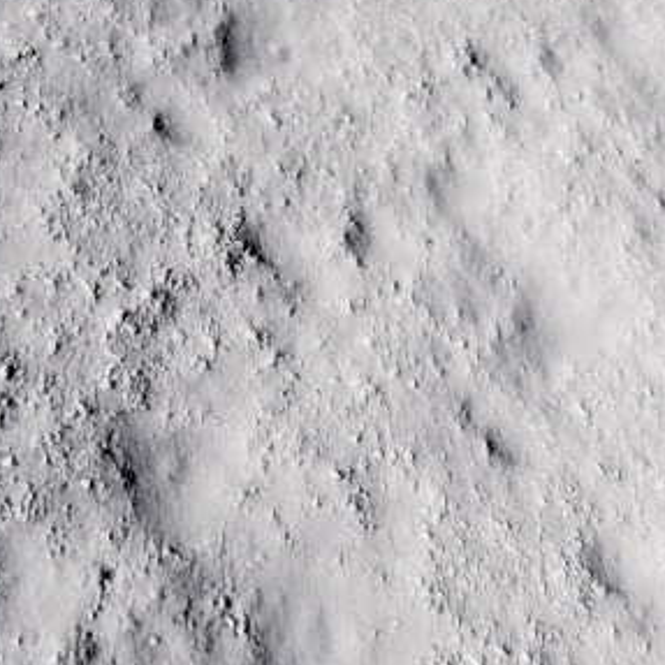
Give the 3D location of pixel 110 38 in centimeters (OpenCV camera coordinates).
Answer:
(-203, -273, 678)

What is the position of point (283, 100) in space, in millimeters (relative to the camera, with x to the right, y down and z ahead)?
(-471, -2340, 7320)

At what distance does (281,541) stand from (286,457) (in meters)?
0.62

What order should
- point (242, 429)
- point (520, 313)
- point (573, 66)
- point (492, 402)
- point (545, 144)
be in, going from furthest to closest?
point (573, 66) > point (545, 144) > point (520, 313) > point (492, 402) > point (242, 429)

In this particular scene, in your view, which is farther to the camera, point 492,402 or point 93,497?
point 492,402

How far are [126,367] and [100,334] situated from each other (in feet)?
1.02

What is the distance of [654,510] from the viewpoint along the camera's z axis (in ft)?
22.6

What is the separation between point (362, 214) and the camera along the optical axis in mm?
7127

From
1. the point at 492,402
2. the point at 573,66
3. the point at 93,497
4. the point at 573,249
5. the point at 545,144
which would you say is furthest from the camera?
the point at 573,66

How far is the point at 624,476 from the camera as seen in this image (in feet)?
22.8

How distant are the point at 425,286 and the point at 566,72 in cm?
409

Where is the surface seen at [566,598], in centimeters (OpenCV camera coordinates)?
(199, 222, 630)

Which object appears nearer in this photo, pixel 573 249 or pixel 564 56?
pixel 573 249

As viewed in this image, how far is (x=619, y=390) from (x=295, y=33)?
198 inches

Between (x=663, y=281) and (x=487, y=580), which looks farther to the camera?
(x=663, y=281)

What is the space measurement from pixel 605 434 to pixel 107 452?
4536 millimetres

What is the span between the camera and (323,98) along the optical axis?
7.54 m

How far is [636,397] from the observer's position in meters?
7.36

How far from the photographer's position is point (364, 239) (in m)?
7.02

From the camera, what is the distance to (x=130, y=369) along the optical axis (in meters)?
5.70

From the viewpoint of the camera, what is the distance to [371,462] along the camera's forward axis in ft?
20.2

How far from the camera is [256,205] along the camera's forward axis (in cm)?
670

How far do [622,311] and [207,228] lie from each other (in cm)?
444
